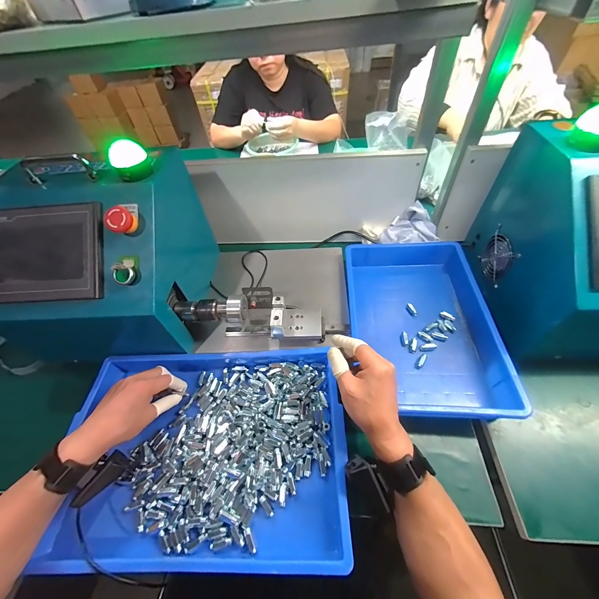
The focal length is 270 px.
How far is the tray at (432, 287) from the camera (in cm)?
53.0
